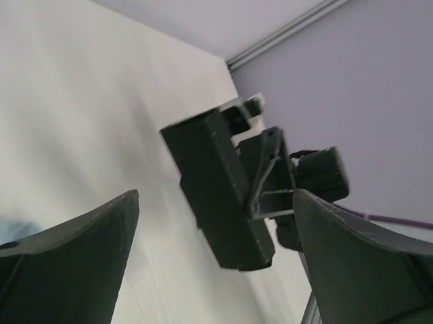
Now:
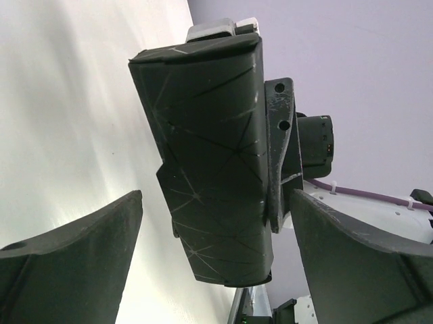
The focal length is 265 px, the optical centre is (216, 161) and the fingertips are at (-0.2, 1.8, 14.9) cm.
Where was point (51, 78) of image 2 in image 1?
[137, 147]
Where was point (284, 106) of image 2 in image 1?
[273, 144]
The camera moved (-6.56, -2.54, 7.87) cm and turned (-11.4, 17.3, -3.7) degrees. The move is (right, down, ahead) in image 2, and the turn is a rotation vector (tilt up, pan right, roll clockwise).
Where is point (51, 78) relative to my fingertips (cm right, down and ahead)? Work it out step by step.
Match in image 1: (137, 147)
Lens distortion: small, but the point shifts too little to triangulate reliably
Depth by eye ~ 21.9 cm
Right of the camera ~ -13.8 cm
Down from the camera ~ -6.9 cm
From the fingertips = (right, down, depth) - fingertips = (-13.8, -6.9, 21.9) - (-0.2, 1.8, 14.9) = (-13.6, -8.7, 7.0) cm
Between the fingers? no
